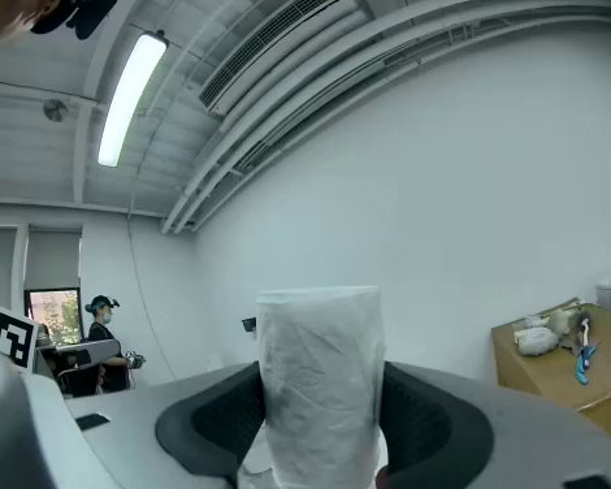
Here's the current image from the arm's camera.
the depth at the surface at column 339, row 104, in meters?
1.51 m.
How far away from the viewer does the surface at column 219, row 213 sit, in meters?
2.59 m.
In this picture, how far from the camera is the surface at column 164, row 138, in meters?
1.71 m.
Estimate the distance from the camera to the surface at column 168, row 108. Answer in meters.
1.43 m.
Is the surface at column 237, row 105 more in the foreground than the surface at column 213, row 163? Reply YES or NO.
YES.
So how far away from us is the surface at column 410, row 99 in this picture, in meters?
1.23 m.
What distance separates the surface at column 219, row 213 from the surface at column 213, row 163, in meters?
0.91 m.
